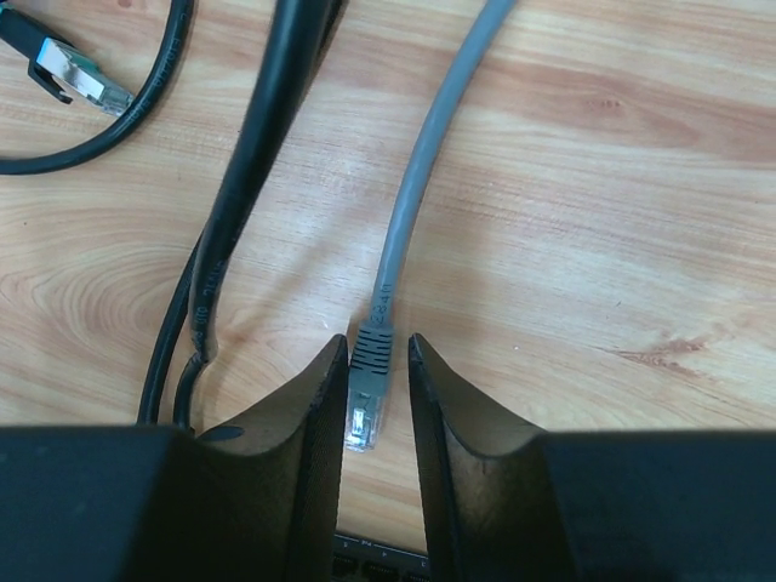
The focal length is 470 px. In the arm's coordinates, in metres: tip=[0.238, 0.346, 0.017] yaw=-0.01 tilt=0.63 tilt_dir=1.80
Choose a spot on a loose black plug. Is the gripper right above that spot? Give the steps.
Loose black plug: pixel (67, 67)
Spot straight below the gripper: (379, 353)
Offset right in the picture ≈ -0.088 m
Offset up in the picture ≈ 0.085 m
Picture right, in the arm's axes = (cos(yaw), sin(yaw)) = (cos(-0.01), sin(-0.01)) = (1.000, -0.010)
Picture up, in the arm's axes = (-sin(yaw), cos(yaw)) = (0.010, 1.000)
Move = offset right · picture right + offset up · picture up = -0.088 · (1.000, -0.010) + 0.085 · (0.010, 1.000) = (-0.087, 0.086) m
Goal = tip + move = (0.238, 0.346) + (-0.087, 0.086) = (0.151, 0.432) m
Distance to move = √((-0.087)² + 0.086²) = 0.122 m
Lined up (within 0.02 m)? 0.122 ≥ 0.02, so no
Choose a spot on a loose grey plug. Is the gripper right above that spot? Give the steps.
Loose grey plug: pixel (367, 406)
Spot straight below the gripper: (379, 353)
Offset right in the picture ≈ -0.002 m
Offset up in the picture ≈ -0.015 m
Picture right, in the arm's axes = (cos(yaw), sin(yaw)) = (cos(-0.01), sin(-0.01)) = (1.000, -0.010)
Picture up, in the arm's axes = (-sin(yaw), cos(yaw)) = (0.010, 1.000)
Move = offset right · picture right + offset up · picture up = -0.002 · (1.000, -0.010) + (-0.015) · (0.010, 1.000) = (-0.002, -0.015) m
Goal = tip + move = (0.238, 0.346) + (-0.002, -0.015) = (0.236, 0.331) m
Distance to move = √((-0.002)² + (-0.015)²) = 0.015 m
Lined up (within 0.02 m)? 0.015 < 0.02, so yes
